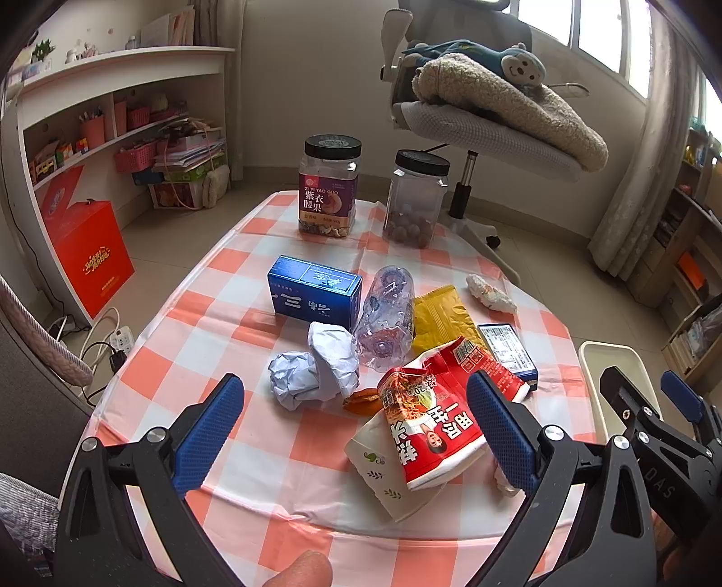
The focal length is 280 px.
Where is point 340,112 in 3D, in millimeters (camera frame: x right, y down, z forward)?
(-69, -851, 1060)

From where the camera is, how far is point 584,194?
1.052 meters

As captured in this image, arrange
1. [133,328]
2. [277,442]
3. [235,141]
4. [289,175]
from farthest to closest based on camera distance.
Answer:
1. [289,175]
2. [235,141]
3. [133,328]
4. [277,442]

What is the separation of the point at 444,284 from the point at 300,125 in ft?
3.708

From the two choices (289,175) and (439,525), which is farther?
(289,175)

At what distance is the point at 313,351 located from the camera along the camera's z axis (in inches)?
9.20

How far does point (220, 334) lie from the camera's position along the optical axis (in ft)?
1.030

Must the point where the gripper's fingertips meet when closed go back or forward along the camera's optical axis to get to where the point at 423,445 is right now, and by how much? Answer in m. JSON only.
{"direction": "forward", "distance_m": 0.024}

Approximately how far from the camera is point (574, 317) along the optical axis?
81.4cm

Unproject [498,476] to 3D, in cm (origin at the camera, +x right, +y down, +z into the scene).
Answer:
(14.3, 17.8, 20.9)

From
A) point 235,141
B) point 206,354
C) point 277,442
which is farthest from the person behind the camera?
point 235,141

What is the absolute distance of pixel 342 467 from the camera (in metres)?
0.221

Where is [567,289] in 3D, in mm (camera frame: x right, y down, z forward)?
(905, -40, 935)

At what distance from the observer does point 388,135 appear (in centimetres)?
111.8

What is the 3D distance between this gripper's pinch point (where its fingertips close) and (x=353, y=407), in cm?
14.4

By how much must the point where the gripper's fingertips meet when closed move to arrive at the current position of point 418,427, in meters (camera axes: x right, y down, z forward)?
(0.041, 0.050, 0.036)

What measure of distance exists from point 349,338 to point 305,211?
28.5 cm

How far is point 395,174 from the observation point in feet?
1.389

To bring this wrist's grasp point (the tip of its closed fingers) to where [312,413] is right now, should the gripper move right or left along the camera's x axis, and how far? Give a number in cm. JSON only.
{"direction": "left", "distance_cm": 4.2}

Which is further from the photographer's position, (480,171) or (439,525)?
(480,171)

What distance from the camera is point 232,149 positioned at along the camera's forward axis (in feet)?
3.687

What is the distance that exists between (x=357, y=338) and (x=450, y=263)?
295 millimetres

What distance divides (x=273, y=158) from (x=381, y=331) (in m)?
1.325

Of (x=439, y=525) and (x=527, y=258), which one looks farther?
(x=527, y=258)

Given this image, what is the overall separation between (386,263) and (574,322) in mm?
846

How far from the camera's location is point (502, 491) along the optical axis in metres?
0.200

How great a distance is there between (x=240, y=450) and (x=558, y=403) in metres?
0.382
